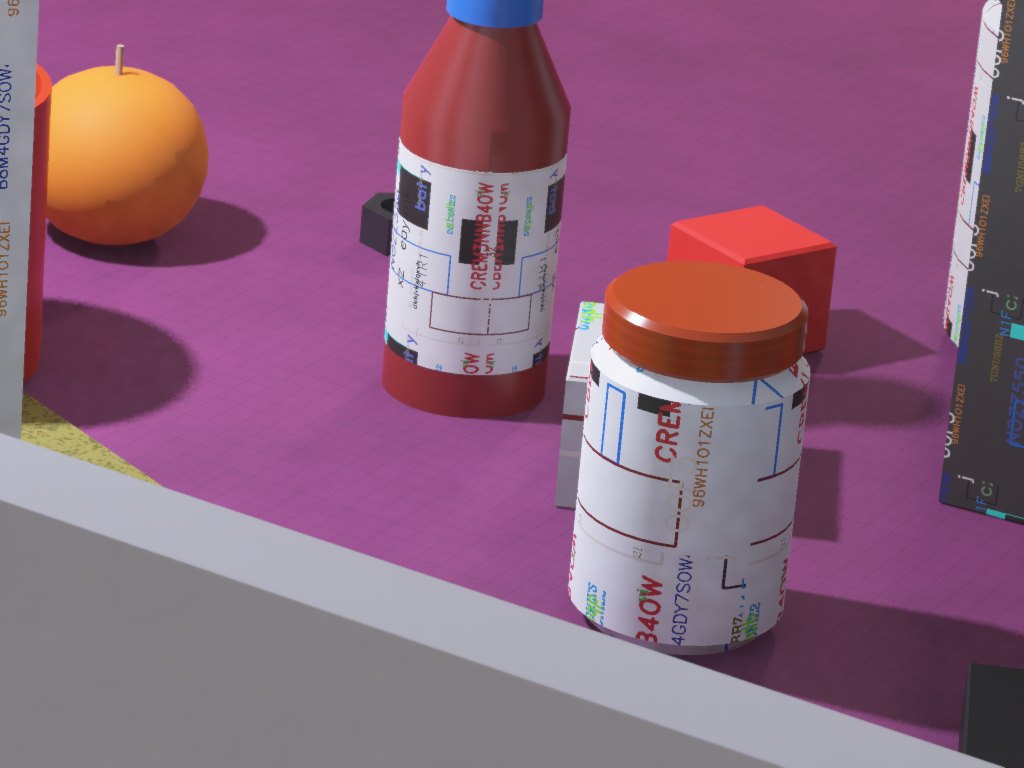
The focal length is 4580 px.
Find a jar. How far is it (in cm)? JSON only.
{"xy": [690, 457], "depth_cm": 127.5}
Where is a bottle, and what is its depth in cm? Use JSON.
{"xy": [477, 217], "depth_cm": 142.2}
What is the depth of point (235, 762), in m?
0.69
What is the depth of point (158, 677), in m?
0.69
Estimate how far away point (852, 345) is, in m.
1.53
